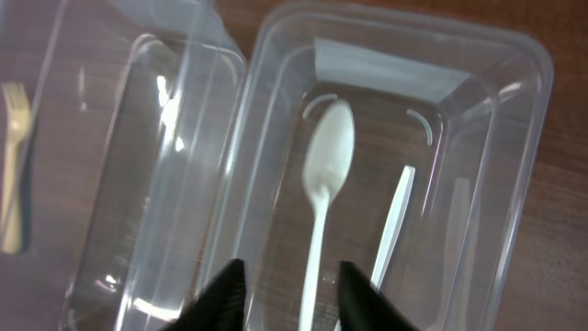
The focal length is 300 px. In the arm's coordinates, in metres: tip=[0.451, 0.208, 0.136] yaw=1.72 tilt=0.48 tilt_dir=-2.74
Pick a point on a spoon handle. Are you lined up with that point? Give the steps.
Spoon handle: pixel (322, 200)
Spot straight below the gripper: (315, 215)
Gap right in the image ≈ 0.006 m
Gap up in the image ≈ 0.011 m
Image right, in the arm's axes = (cos(yaw), sin(yaw)) = (cos(1.72), sin(1.72)) = (-0.149, 0.989)
Image up, in the arm's axes = (-sin(yaw), cos(yaw)) = (-0.989, -0.149)
Move = gap right × image right + gap up × image up = 0.006 × (-0.149, 0.989) + 0.011 × (-0.989, -0.149) = (-0.012, 0.004) m
Target = tip + move = (0.451, 0.208) + (-0.012, 0.004) = (0.439, 0.212) m
Length of the move = √((-0.012)² + 0.004²) = 0.013 m
Lined up (within 0.02 m)? 0.013 < 0.02, so yes
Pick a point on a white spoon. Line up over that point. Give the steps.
White spoon: pixel (327, 164)
Spot straight below the gripper: (315, 215)
Gap right in the image ≈ 0.010 m
Gap up in the image ≈ 0.040 m
Image right, in the arm's axes = (cos(yaw), sin(yaw)) = (cos(1.72), sin(1.72)) = (-0.149, 0.989)
Image up, in the arm's axes = (-sin(yaw), cos(yaw)) = (-0.989, -0.149)
Move = gap right × image right + gap up × image up = 0.010 × (-0.149, 0.989) + 0.040 × (-0.989, -0.149) = (-0.041, 0.004) m
Target = tip + move = (0.451, 0.208) + (-0.041, 0.004) = (0.410, 0.212) m
Length of the move = √((-0.041)² + 0.004²) = 0.041 m
Already lined up (within 0.02 m)? 0.041 ≥ 0.02, so no
